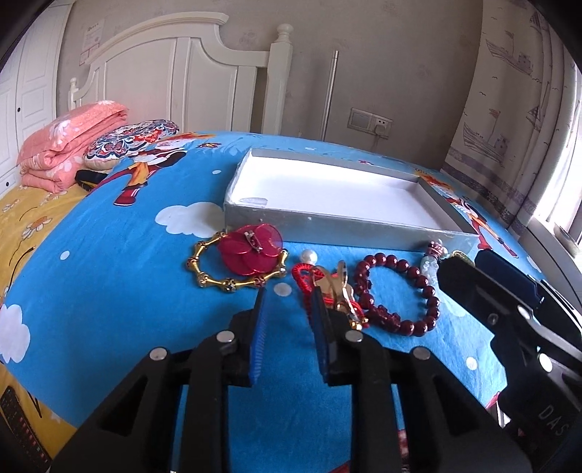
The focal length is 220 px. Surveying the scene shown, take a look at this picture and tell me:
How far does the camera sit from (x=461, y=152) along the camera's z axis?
20.96 inches

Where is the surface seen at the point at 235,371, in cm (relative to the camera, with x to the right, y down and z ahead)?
(-1.9, 4.5, 6.6)

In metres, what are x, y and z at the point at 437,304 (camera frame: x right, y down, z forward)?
(0.118, 0.052, 0.147)

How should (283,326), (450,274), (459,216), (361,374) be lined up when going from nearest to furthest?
1. (361,374)
2. (450,274)
3. (283,326)
4. (459,216)

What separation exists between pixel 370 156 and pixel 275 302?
0.486 metres

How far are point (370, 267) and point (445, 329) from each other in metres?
0.085

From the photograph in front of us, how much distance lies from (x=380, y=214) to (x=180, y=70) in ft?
3.293

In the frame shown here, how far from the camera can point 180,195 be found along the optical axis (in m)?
0.239

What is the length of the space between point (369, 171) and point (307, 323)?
27.8 cm

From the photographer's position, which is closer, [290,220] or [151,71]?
[290,220]

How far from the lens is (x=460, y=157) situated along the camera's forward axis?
1.770 feet

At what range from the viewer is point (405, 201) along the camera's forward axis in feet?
1.008

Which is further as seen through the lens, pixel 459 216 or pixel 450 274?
pixel 459 216

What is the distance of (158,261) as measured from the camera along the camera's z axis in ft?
0.513

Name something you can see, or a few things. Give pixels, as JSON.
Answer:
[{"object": "window", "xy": [557, 218]}]

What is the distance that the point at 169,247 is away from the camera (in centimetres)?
17.0

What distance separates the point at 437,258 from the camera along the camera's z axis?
0.630 ft

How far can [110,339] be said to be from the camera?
0.097m
